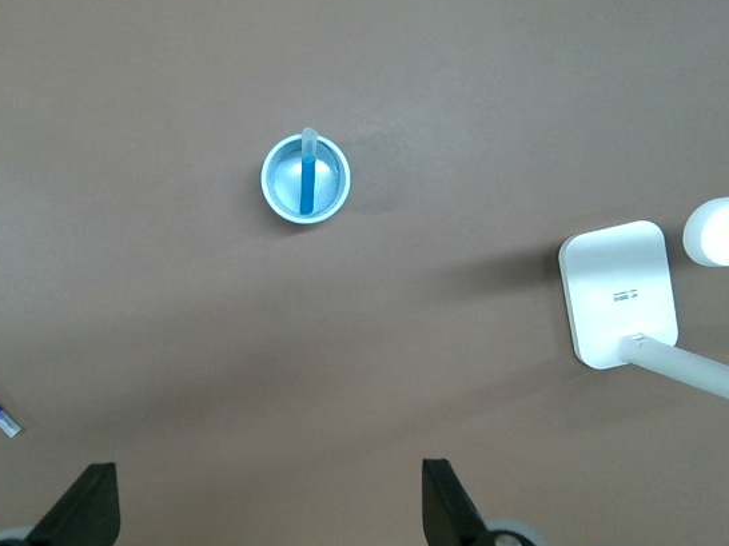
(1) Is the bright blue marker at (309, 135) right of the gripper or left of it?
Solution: Right, no doubt.
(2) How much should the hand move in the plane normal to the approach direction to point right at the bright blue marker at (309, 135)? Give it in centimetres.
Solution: You'd move 1.9 centimetres right and 16.3 centimetres up.
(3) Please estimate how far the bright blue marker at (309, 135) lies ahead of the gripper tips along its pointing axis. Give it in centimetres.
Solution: 37.5 centimetres forward.
